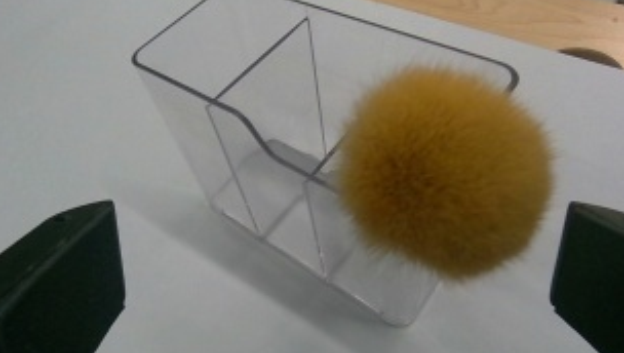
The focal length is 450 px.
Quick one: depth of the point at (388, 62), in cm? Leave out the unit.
17.3
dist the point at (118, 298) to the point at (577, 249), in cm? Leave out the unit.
9.2
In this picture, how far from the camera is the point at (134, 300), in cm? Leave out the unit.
21.8
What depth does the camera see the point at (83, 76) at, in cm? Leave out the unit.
33.9
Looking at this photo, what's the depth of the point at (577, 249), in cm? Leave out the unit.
8.9
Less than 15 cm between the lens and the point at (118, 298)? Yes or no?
Yes.
